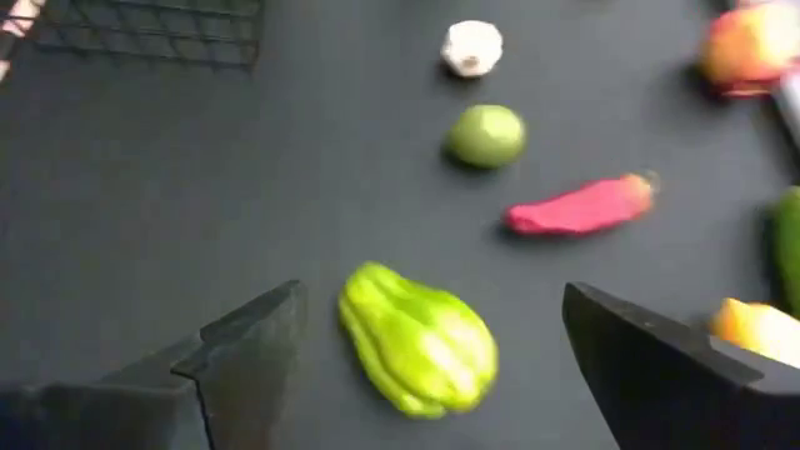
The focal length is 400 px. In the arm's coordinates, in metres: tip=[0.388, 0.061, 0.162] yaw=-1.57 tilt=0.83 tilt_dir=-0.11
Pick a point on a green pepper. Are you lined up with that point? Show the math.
Green pepper: at (419, 338)
Spot straight below the gripper: (396, 361)
Error right in the image ≈ 0.011 m
Error up in the image ≈ 0.012 m
Image right, in the arm's axes = (cos(yaw), sin(yaw)) = (cos(-1.57), sin(-1.57)) = (0.001, -1.000)
Image up, in the arm's axes = (-sin(yaw), cos(yaw)) = (1.000, 0.001)
Move = error right · image right + error up · image up = 0.011 · (0.001, -1.000) + 0.012 · (1.000, 0.001) = (0.012, -0.011) m
Target = tip + move = (0.388, 0.061) + (0.012, -0.011) = (0.400, 0.050) m
Distance to move = √(0.012² + (-0.011)²) = 0.016 m
Lined up (within 0.02 m)? 0.016 < 0.02, so yes
